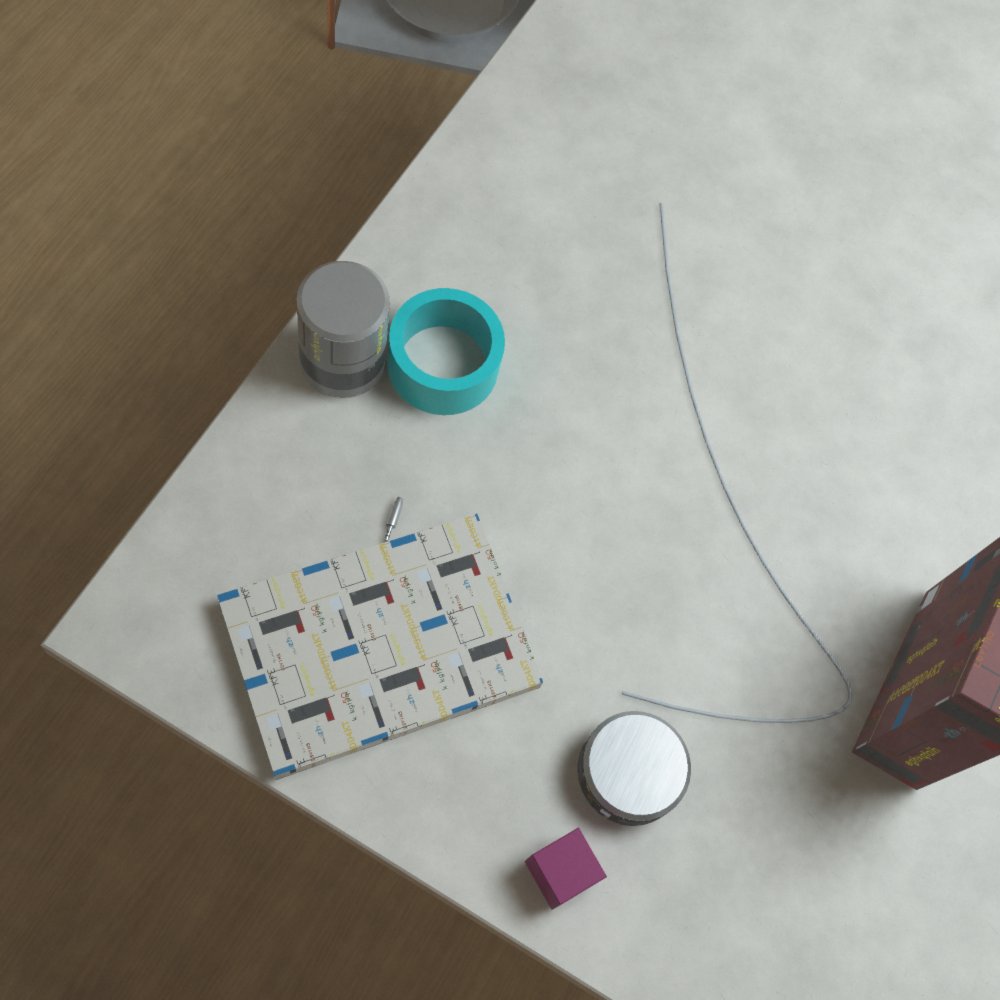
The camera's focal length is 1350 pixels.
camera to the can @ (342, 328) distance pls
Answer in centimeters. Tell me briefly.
106.7 cm from the camera.
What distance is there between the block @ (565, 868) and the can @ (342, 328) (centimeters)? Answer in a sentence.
It's about 44.8 cm.
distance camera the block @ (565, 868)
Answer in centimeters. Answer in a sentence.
It's roughly 100.0 cm from the lens.
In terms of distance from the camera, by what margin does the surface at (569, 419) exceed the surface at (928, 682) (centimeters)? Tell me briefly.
Looks like 18.5 cm.
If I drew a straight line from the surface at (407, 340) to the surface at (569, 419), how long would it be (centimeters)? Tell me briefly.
Estimated: 15.9 cm.
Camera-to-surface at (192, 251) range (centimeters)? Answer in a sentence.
The depth is 202.5 cm.
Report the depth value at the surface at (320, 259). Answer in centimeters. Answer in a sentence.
The camera is 204.6 cm from the surface at (320, 259).
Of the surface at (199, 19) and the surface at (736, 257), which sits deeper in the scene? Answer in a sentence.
My answer is the surface at (199, 19).
